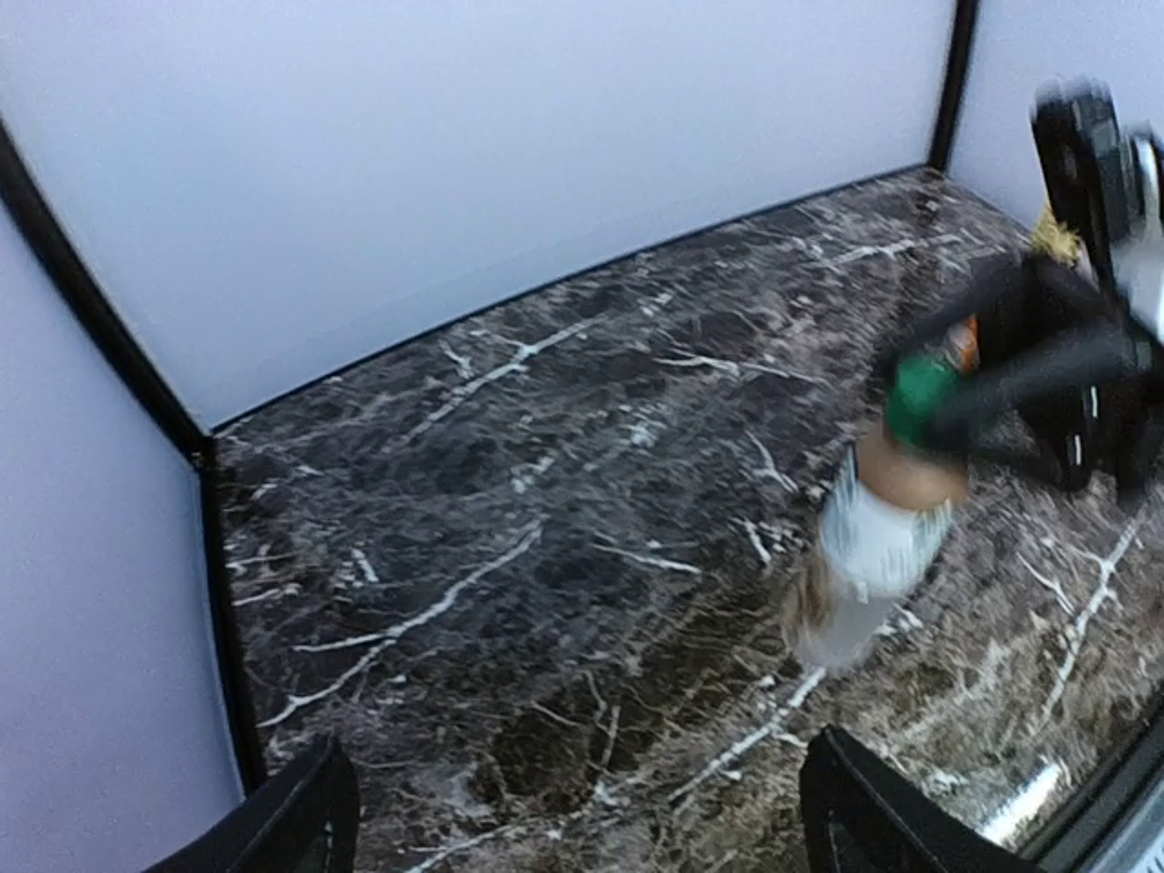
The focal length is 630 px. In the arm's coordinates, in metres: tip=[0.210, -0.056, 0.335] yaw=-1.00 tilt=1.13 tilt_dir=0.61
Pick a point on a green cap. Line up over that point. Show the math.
Green cap: pixel (923, 382)
Going straight down, the gripper lands at: (628, 854)
Gap right in the picture ≈ 0.126 m
Gap up in the picture ≈ 0.131 m
Picture right, in the arm's axes = (cos(yaw), sin(yaw)) = (cos(-1.00), sin(-1.00)) = (0.540, -0.841)
Picture up, in the arm's axes = (-sin(yaw), cos(yaw)) = (0.841, 0.540)
Move = gap right × picture right + gap up × picture up = 0.126 × (0.540, -0.841) + 0.131 × (0.841, 0.540) = (0.178, -0.035) m
New position = tip + move = (0.210, -0.056) + (0.178, -0.035) = (0.388, -0.091) m
Length of the move = √(0.178² + (-0.035)²) = 0.181 m
Lined up already (within 0.02 m)? 0.181 ≥ 0.02, so no
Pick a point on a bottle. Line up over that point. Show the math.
Bottle: pixel (886, 517)
Going straight down, the gripper lands at: (628, 854)
Gap right in the picture ≈ 0.113 m
Gap up in the picture ≈ 0.102 m
Picture right, in the arm's axes = (cos(yaw), sin(yaw)) = (cos(-1.00), sin(-1.00)) = (0.540, -0.841)
Picture up, in the arm's axes = (-sin(yaw), cos(yaw)) = (0.841, 0.540)
Move = gap right × picture right + gap up × picture up = 0.113 × (0.540, -0.841) + 0.102 × (0.841, 0.540) = (0.147, -0.040) m
New position = tip + move = (0.210, -0.056) + (0.147, -0.040) = (0.357, -0.096) m
Length of the move = √(0.147² + (-0.040)²) = 0.152 m
Lined up already (within 0.02 m)? 0.152 ≥ 0.02, so no
